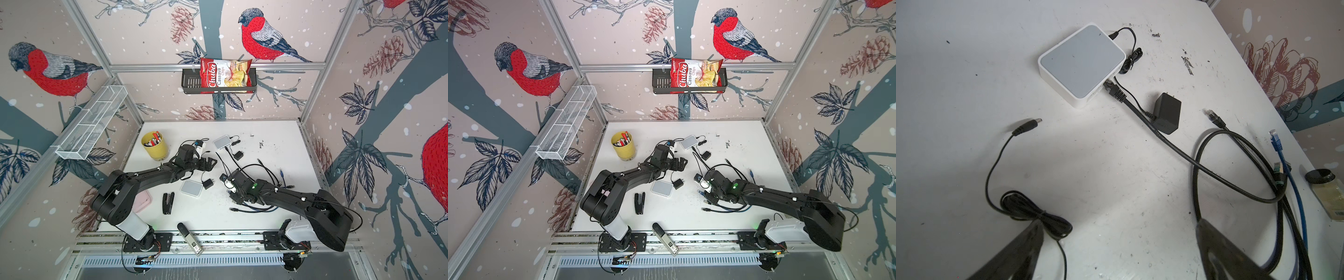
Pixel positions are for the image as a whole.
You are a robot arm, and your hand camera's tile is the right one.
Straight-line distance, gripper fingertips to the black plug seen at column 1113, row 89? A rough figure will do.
6 in

